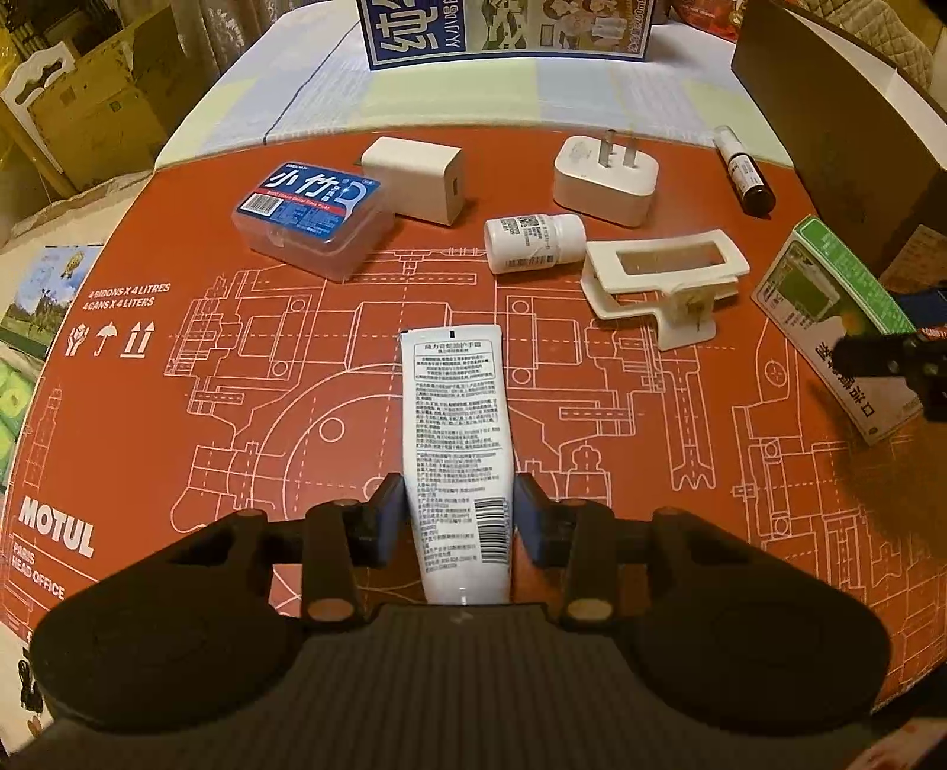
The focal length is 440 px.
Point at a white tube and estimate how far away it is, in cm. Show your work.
Location: (458, 448)
Opposite edges: (403, 468), (513, 462)
Apparent span = √((513 − 403)² + (468 − 462)²) = 110 px
Real span ≈ 4.0 cm
Distance from the camera = focal length × real span / apparent span = 440 × 4.0 / 110 = 16.0 cm
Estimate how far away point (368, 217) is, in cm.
21.3
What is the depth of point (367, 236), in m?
0.221
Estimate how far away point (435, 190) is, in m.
0.215
